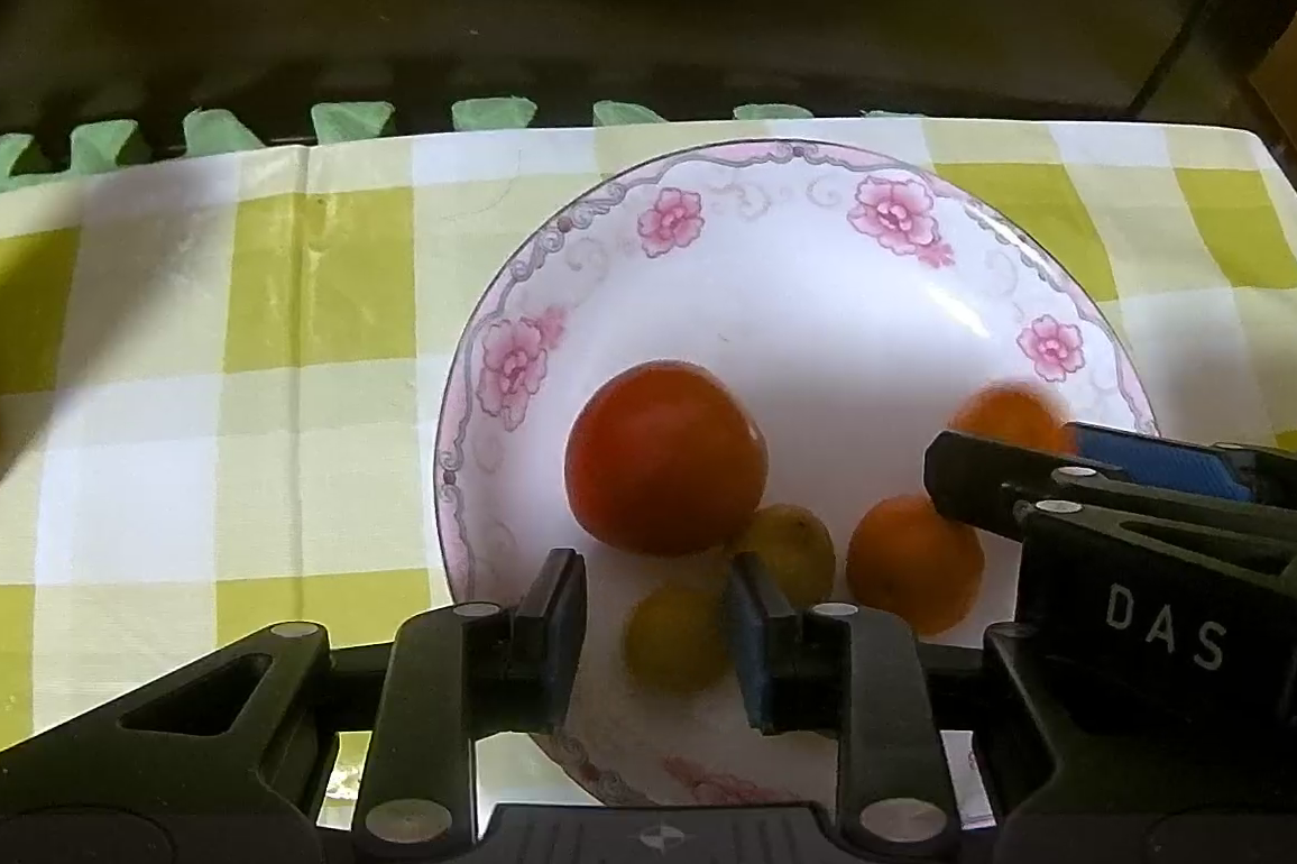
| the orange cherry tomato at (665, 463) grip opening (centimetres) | 4.2 |
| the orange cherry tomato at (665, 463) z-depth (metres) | 0.168 |
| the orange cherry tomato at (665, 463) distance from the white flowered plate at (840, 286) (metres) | 0.090 |
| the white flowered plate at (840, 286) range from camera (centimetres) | 23.0 |
